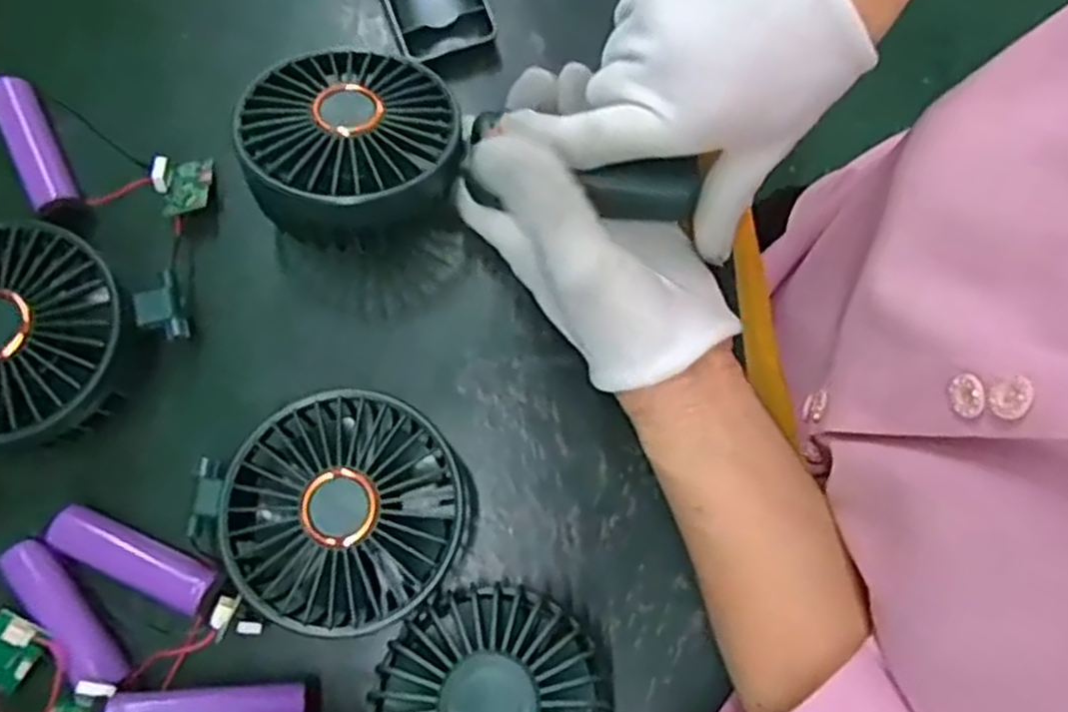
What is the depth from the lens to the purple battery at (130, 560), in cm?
31.3
